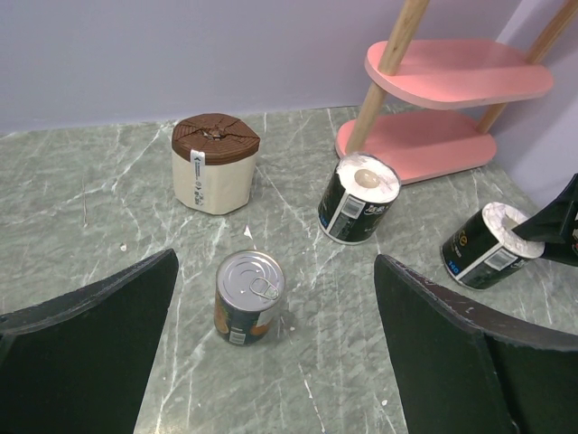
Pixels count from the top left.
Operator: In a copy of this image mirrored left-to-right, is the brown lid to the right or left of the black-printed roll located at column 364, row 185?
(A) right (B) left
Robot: A
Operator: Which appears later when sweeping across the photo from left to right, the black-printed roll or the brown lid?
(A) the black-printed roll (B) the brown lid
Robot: A
